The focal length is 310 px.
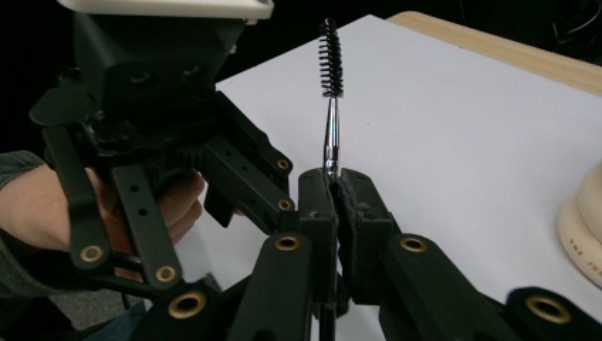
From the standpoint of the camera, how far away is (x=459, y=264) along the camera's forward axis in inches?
9.48

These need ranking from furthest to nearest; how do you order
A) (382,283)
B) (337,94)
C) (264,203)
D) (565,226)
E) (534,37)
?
(534,37), (565,226), (264,203), (337,94), (382,283)

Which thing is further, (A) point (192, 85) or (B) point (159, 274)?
(A) point (192, 85)

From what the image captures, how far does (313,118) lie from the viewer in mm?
398

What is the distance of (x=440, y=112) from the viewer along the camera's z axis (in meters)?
0.36

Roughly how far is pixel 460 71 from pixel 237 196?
1.283 ft

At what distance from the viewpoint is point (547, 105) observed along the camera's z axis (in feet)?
1.12

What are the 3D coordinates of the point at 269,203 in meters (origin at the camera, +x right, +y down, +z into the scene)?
(-0.014, 0.014, 0.133)

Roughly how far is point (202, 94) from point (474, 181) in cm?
26.0

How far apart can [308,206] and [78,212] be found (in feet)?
0.29

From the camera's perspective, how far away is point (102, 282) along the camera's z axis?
104 mm

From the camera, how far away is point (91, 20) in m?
0.10

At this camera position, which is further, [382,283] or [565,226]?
[565,226]

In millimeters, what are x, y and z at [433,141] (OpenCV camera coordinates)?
(145, -32, 335)

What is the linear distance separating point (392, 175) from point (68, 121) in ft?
0.88

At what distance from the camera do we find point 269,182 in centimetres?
13.9

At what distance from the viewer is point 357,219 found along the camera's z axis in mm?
75
